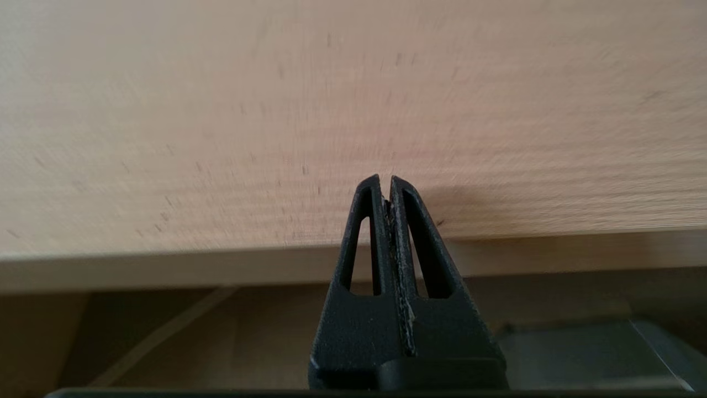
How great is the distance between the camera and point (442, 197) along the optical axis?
0.140 metres

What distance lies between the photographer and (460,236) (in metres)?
0.132
